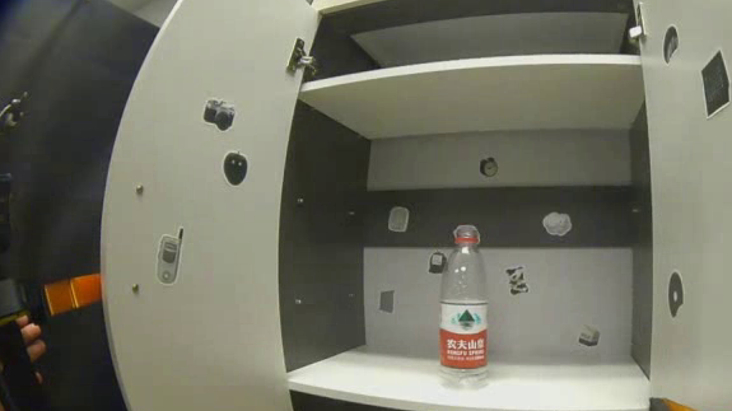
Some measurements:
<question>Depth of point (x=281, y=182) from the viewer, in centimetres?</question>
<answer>60.2 centimetres</answer>
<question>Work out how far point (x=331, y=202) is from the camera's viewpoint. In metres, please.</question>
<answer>0.732 metres</answer>
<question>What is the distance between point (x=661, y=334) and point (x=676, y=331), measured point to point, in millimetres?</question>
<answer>62 millimetres</answer>
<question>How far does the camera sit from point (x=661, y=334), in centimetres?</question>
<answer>32.1 centimetres</answer>
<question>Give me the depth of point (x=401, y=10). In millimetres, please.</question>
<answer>618 millimetres</answer>
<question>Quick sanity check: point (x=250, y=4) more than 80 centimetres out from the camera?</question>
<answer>no</answer>
